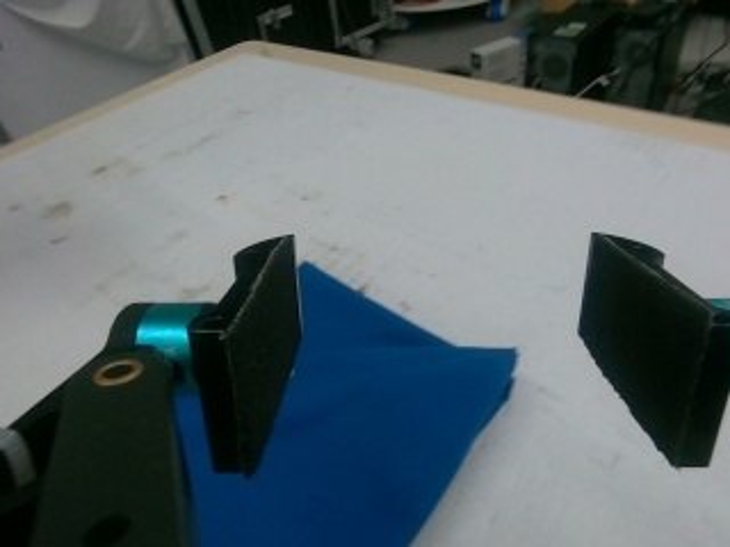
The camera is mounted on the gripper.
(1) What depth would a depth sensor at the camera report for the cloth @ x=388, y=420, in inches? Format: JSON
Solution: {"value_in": 9.2}
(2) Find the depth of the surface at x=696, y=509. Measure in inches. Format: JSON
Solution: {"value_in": 7.5}
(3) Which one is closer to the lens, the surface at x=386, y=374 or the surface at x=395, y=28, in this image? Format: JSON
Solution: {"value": "surface at x=386, y=374"}
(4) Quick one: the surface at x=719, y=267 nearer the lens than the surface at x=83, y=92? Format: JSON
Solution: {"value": true}
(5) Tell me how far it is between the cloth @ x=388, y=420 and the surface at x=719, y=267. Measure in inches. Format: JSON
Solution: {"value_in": 8.3}
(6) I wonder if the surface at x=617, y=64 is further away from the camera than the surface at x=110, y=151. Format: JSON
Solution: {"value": true}
